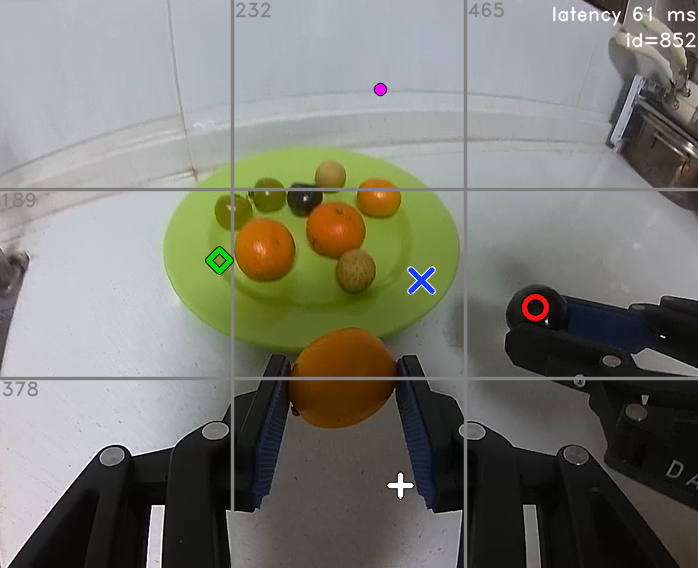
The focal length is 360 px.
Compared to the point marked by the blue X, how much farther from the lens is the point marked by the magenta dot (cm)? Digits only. 11.4
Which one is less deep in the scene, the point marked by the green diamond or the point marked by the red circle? point marked by the red circle
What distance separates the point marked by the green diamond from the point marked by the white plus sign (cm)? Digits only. 18.3
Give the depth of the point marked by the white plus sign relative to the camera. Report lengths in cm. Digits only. 15.8
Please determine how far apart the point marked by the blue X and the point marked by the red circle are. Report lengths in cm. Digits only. 10.2
